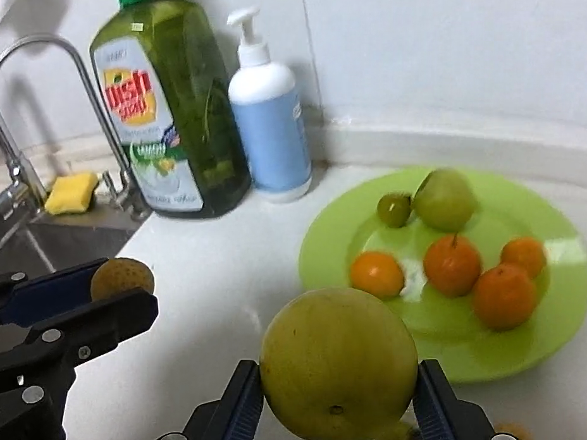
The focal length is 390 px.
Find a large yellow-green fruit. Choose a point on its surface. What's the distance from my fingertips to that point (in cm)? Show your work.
Where the fingertips would meet: pixel (340, 370), depth ≈ 12.9 cm
Large yellow-green fruit: pixel (337, 363), depth ≈ 10.1 cm
Forward = object depth - fingertip depth = 10.1 - 12.9 = -2.8 cm
Right of the fingertips ≈ -0.1 cm
Down from the fingertips ≈ -1.0 cm
Total distance = √(forward² + right² + down²) = √((-2.8)² + (-0.1)² + (-1.0)²) = 3.0 cm
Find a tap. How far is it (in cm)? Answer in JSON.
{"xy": [24, 183], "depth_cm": 47.3}
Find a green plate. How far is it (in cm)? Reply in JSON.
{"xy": [446, 332], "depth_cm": 24.6}
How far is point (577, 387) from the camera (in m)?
0.20
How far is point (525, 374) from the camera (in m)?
0.22
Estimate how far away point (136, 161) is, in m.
0.34
